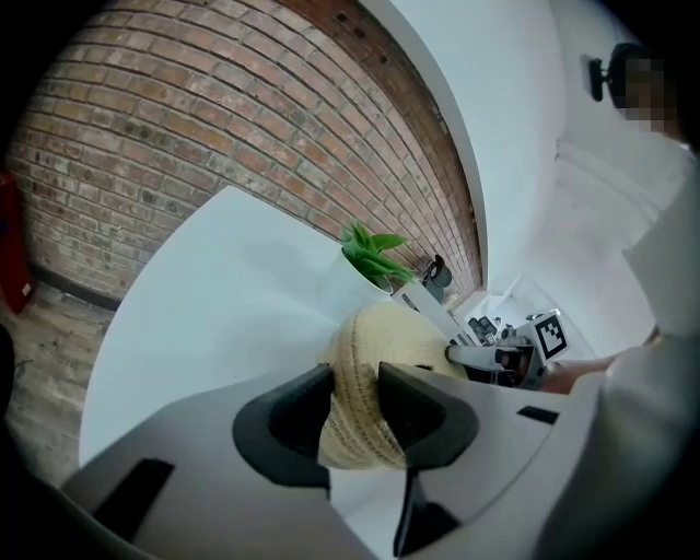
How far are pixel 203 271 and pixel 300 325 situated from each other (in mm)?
145

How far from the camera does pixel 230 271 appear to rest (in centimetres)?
19.8

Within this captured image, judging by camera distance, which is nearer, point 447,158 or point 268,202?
point 268,202

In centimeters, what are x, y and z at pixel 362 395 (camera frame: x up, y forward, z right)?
(-7.2, 9.2, 0.6)

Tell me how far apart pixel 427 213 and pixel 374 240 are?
765 mm

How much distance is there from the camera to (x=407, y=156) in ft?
1.853

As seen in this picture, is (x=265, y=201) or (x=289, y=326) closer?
(x=289, y=326)

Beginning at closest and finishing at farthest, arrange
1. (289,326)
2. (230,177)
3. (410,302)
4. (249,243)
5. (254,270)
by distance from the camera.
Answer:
(289,326)
(254,270)
(249,243)
(230,177)
(410,302)

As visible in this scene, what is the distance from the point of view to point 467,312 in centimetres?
237.7

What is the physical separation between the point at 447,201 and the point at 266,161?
2.989 feet

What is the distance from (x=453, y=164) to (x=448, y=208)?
26.2cm

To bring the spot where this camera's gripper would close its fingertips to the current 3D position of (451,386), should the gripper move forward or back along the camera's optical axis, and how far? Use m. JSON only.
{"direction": "back", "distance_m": 0.045}

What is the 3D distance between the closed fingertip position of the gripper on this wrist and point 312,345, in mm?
121

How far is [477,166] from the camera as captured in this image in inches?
21.77

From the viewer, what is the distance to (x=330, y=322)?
0.889ft

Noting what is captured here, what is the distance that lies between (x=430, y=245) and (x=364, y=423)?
111.4cm

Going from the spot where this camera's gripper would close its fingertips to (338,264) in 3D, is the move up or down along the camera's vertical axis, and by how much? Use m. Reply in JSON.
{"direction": "up", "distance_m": 0.078}

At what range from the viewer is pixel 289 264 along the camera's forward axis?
0.319 m

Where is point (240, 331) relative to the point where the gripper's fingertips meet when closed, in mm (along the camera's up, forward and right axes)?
(-1, 42, -127)

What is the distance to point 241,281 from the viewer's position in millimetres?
201

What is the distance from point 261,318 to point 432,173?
0.879m

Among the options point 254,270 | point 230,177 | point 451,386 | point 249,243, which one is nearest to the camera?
point 451,386

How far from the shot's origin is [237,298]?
180mm

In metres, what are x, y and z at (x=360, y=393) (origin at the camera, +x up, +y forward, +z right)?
(-0.071, 0.093, 0.005)

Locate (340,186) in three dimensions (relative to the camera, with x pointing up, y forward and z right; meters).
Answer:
(0.348, 0.557, -0.043)

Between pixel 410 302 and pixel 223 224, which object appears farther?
pixel 410 302

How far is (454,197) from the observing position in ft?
2.671
